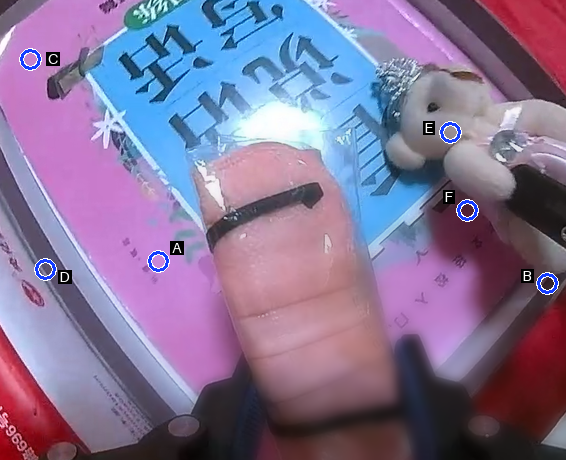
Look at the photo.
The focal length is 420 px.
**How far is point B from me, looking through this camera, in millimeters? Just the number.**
149

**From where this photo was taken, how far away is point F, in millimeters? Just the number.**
177

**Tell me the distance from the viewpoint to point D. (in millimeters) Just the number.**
141

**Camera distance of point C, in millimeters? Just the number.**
183

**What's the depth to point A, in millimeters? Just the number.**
169

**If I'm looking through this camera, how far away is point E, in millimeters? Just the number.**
155

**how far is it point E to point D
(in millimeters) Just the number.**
167

